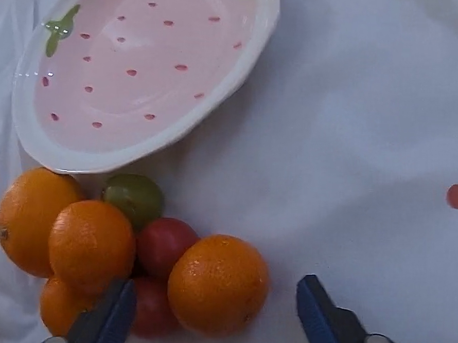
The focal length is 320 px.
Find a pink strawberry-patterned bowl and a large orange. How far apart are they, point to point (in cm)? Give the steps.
Pink strawberry-patterned bowl: pixel (161, 32), depth ≈ 19.2 cm
Large orange: pixel (218, 282), depth ≈ 11.4 cm
Gap in the image plane ≈ 15.0 cm
Depth gap = 19.2 - 11.4 = 7.8 cm
Distance = √(gap in the image plane² + depth gap²) = √(15.0² + 7.8²) = 16.9 cm
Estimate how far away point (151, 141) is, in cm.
14.7
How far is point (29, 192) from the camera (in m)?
0.150
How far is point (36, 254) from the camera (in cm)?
14.7
